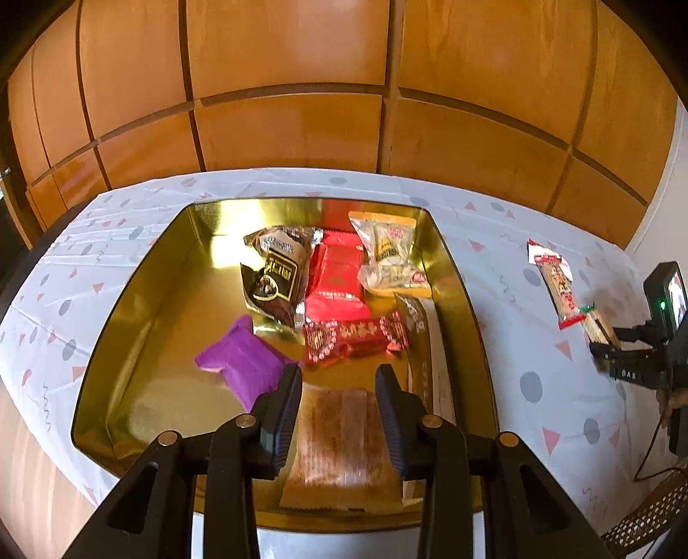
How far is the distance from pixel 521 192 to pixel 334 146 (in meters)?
0.387

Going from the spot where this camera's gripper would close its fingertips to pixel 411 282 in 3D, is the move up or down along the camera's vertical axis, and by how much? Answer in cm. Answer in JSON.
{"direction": "up", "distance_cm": 5.1}

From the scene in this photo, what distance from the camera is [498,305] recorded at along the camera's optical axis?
25.0 centimetres

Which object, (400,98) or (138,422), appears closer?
(138,422)

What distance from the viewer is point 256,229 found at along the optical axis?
0.288 m

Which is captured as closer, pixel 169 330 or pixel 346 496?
pixel 346 496

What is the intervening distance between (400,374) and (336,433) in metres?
0.075

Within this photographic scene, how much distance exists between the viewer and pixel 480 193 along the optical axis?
16.44 inches

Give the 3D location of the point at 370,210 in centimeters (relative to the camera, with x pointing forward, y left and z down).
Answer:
(26.9, -3.5, -9.4)

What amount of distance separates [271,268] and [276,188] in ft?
0.740

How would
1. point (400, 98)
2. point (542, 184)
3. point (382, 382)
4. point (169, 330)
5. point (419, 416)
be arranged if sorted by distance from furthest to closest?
point (542, 184) → point (400, 98) → point (169, 330) → point (382, 382) → point (419, 416)

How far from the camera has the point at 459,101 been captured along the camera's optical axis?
1.041ft

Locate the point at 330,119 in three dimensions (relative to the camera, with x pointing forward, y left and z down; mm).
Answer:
(384, 13, -315)

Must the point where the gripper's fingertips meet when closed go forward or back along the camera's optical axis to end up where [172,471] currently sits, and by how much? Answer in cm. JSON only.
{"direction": "back", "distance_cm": 8.1}

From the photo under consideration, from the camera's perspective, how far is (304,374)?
0.195 meters

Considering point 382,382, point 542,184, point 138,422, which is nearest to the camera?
point 382,382

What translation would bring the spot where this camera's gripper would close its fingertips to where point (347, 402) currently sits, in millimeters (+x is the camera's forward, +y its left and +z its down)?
(25, -6, 29)

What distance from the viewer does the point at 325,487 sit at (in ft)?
0.419

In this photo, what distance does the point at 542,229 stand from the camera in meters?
0.365

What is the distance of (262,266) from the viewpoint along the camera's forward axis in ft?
0.777

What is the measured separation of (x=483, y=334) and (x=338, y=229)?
18.9 cm

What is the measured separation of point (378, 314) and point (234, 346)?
0.392ft

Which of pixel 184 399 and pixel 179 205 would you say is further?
pixel 179 205

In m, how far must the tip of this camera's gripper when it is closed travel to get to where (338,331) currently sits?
0.070

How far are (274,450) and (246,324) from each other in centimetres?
12.9

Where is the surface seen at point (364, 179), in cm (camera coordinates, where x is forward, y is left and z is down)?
(40.8, -4.5, -20.1)

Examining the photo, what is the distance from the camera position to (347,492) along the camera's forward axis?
12.7 centimetres
